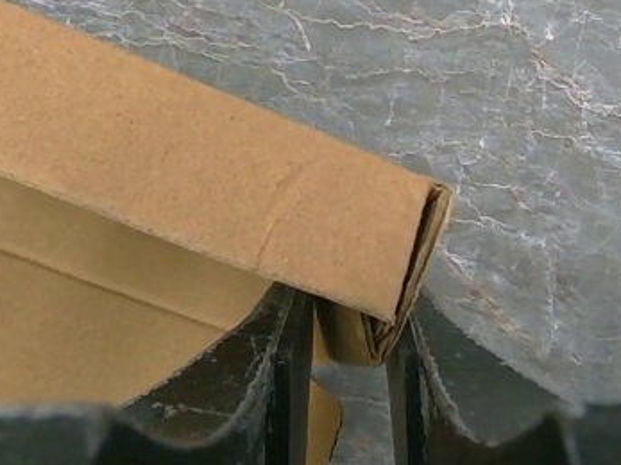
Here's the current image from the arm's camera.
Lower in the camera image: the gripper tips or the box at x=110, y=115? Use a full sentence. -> The gripper tips are lower in the camera image.
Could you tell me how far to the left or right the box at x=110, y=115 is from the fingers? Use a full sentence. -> Centering the tool tip on the box at x=110, y=115 calls for a sideways translation of 0.033 meters left.
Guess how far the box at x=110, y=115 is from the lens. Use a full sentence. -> The distance from the camera to the box at x=110, y=115 is 0.099 meters.
